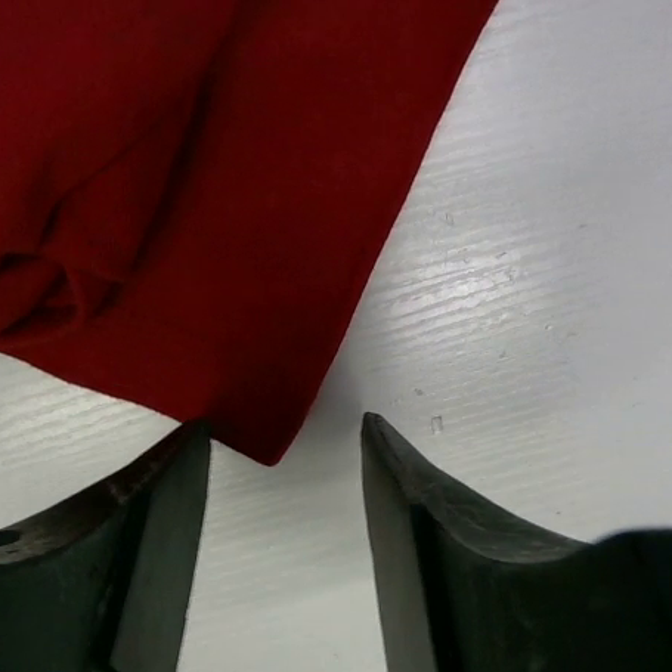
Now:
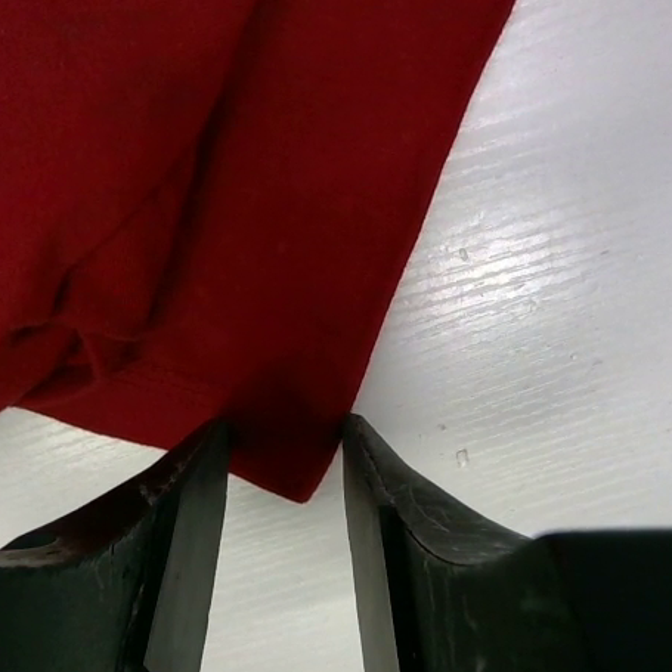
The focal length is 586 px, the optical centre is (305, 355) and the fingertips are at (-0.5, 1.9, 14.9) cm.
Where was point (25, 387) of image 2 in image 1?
[2, 324]
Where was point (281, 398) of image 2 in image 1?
[260, 354]
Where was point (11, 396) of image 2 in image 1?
out of view
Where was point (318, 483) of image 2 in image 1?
[291, 444]
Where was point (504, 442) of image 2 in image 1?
[478, 410]
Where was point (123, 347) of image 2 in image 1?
[106, 290]
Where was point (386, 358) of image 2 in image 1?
[366, 319]
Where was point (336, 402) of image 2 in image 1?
[313, 363]
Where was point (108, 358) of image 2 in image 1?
[91, 299]
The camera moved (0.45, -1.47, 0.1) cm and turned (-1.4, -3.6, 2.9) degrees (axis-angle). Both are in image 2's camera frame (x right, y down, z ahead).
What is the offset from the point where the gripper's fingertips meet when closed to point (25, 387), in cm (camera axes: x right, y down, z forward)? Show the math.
In image 1: (2, 324)
Lens distortion: small
Corrected for the turn = (2, 324) rotated by (1.4, 3.6, -2.9) degrees = (45, 325)
Parallax in y = 325 − 387 = -62 px
Pixels from centre = 325 − 355 = -30 px
Depth = (focal length × move down − pixels from centre × move ahead) ÷ parallax = (586 × (-1.47) − (-30) × 0.1) ÷ (-62) = (-861.42 − (-3)) ÷ (-62) = -858.42 ÷ (-62) = 13.8 cm
Right of the camera = (x − centre x) × depth ÷ focal length = (25 − 305) × 13.8 ÷ 586 = -6.6 cm
Down from the camera = (y − centre y) × depth ÷ focal length = (387 − 355) × 13.8 ÷ 586 = 0.8 cm
From the fingertips = (right, down, depth) − fingertips = (-6.6, 0.8, 13.8) − (-0.5, 1.9, 14.9) = (-6.1, -1.1, -1.1) cm
If I closed now, would that point be between the fingertips? no
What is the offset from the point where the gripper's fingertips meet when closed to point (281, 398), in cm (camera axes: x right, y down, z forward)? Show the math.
In image 1: (260, 354)
Lens distortion: small
Corrected for the turn = (260, 354) rotated by (1.4, 3.6, -2.9) degrees = (297, 341)
Parallax in y = 341 − 398 = -57 px
Pixels from centre = 341 − 355 = -14 px
Depth = (focal length × move down − pixels from centre × move ahead) ÷ parallax = (586 × (-1.47) − (-14) × 0.1) ÷ (-57) = (-861.42 − (-1.4)) ÷ (-57) = -860.02 ÷ (-57) = 15.1 cm
Right of the camera = (x − centre x) × depth ÷ focal length = (281 − 305) × 15.1 ÷ 586 = -0.6 cm
Down from the camera = (y − centre y) × depth ÷ focal length = (398 − 355) × 15.1 ÷ 586 = 1.1 cm
From the fingertips = (right, down, depth) − fingertips = (-0.6, 1.1, 15.1) − (-0.5, 1.9, 14.9) = (-0.1, -0.8, 0.2) cm
If I closed now, would that point be between the fingertips? maybe
